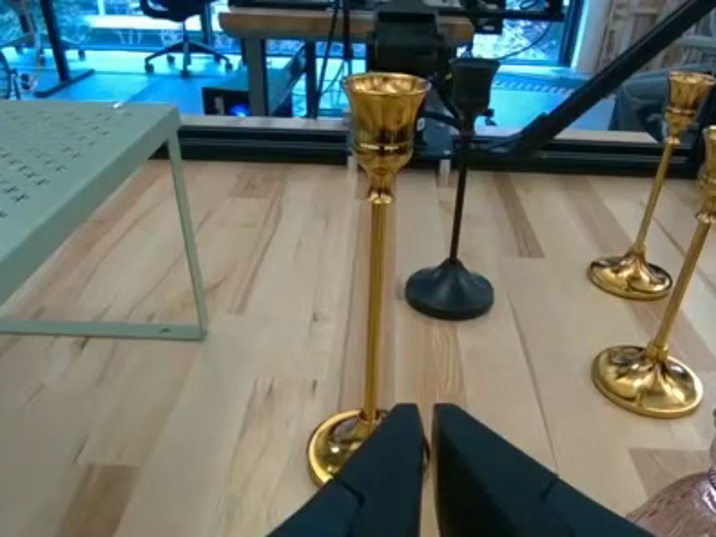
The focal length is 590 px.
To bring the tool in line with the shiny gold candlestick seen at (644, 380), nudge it right.
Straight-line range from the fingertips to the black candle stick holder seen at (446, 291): 34.7cm.
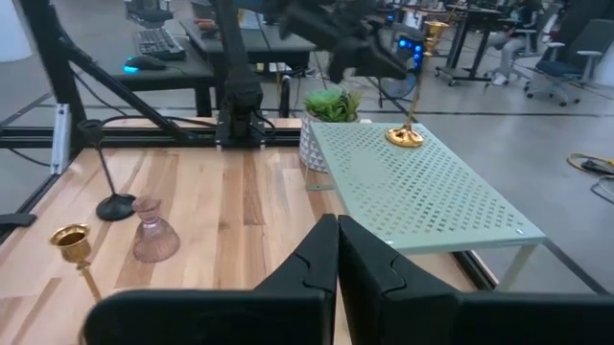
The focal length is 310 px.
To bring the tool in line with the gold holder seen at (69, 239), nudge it left.
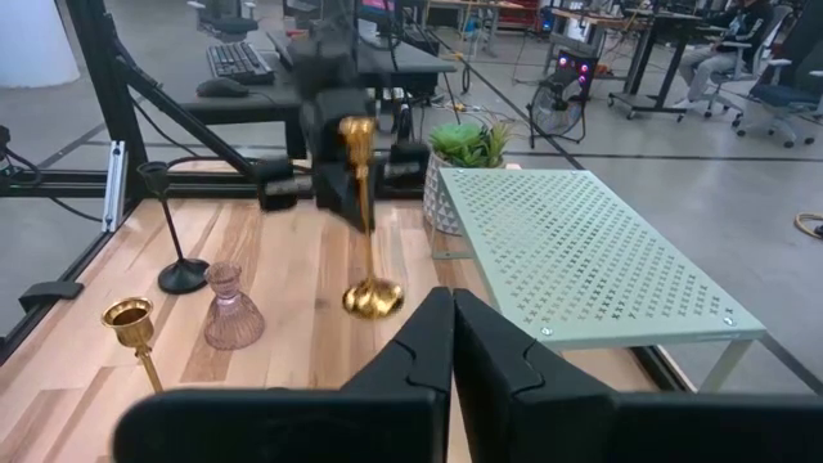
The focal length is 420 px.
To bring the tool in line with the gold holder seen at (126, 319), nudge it left.
